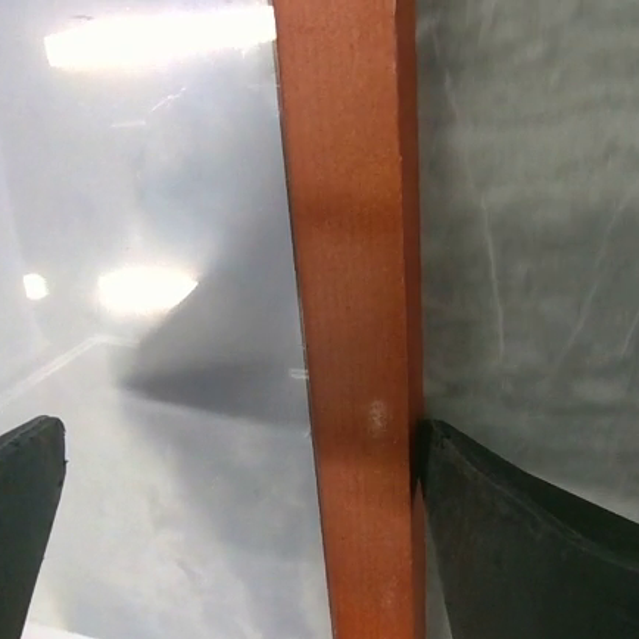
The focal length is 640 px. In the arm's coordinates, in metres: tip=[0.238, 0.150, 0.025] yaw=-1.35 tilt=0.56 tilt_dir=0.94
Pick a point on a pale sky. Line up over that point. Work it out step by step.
Pale sky: pixel (112, 178)
Going straight down, the gripper lands at: (265, 397)
Offset right in the picture ≈ -0.039 m
Offset up in the picture ≈ 0.052 m
Picture right, in the arm's axes = (cos(yaw), sin(yaw)) = (cos(-1.35), sin(-1.35)) = (0.219, -0.976)
Picture up, in the arm's axes = (-sin(yaw), cos(yaw)) = (0.976, 0.219)
Move = offset right × picture right + offset up × picture up = -0.039 × (0.219, -0.976) + 0.052 × (0.976, 0.219) = (0.042, 0.049) m
New position = tip + move = (0.238, 0.150) + (0.042, 0.049) = (0.280, 0.199) m
Length of the move = √(0.042² + 0.049²) = 0.065 m
Lined up before moving (within 0.02 m)? 0.065 ≥ 0.02, so no
